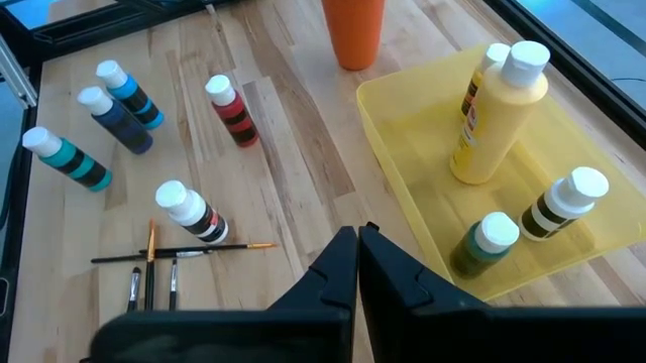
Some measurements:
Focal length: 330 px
The photo places the big yellow bottle at (497,118) at a depth of 11 inches.
Seen from the camera, the green bottle at (480,245) lies at a depth of 10 inches.
Comparing point (155,15) with point (319,159), the object at greater depth is point (155,15).
